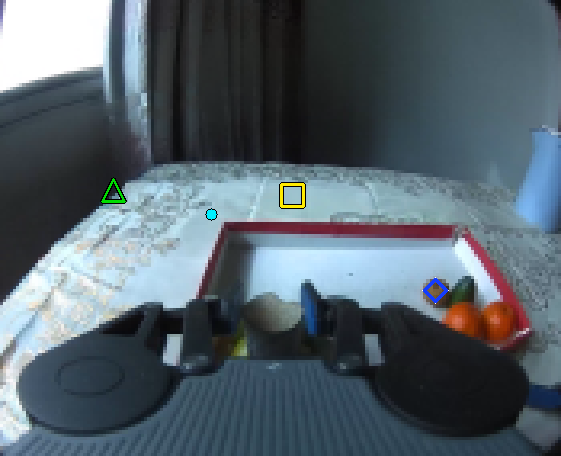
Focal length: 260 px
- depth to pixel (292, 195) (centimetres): 43.7
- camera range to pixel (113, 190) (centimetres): 66.9
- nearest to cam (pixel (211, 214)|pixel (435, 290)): pixel (435, 290)
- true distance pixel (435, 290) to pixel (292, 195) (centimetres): 27.9
